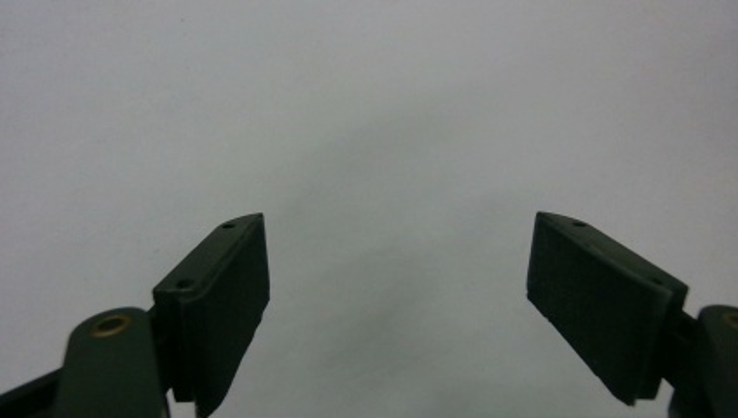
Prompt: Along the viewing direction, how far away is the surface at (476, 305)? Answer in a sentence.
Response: The depth is 14.6 cm.

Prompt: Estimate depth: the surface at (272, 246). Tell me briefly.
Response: Close to 16.4 cm.

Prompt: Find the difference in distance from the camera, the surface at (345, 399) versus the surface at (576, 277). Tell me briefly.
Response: Estimated 5.7 cm.

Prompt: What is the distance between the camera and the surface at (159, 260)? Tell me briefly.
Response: Roughly 16.6 cm from the viewpoint.

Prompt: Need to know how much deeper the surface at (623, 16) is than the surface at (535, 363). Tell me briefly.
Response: About 6.6 cm further away.

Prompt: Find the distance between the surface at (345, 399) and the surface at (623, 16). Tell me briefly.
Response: 23.5 cm or so.

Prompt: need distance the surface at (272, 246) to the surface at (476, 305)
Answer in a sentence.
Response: The distance is about 8.8 cm.

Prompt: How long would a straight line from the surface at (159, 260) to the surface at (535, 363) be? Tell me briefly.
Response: Around 15.9 cm.

